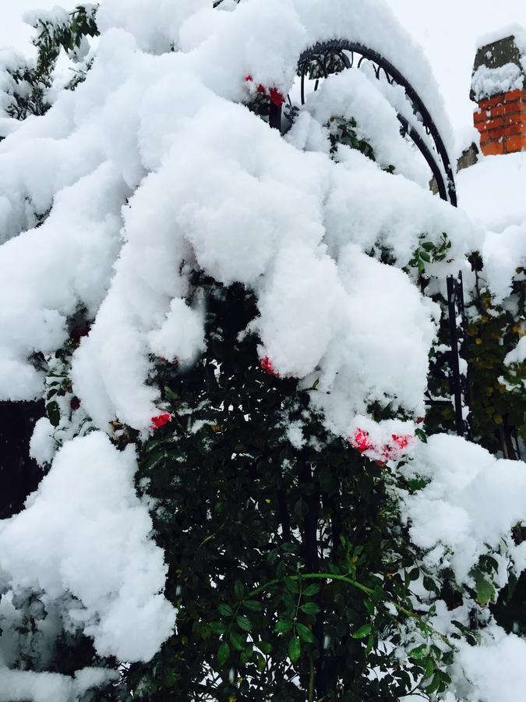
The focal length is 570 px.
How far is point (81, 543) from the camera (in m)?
1.061
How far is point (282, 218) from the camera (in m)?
1.101
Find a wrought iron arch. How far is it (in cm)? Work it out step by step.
Location: (446, 192)
Opposite edges: (344, 39), (471, 438)
Size in the image = √((471 - 344)² + (438 - 39)²) = 419 px
Physical size ≈ 145.0 cm
Distance = focal length × physical size / size in the image = 570 × 145.0 / 419 = 197.3 cm
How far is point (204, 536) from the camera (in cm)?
123.2
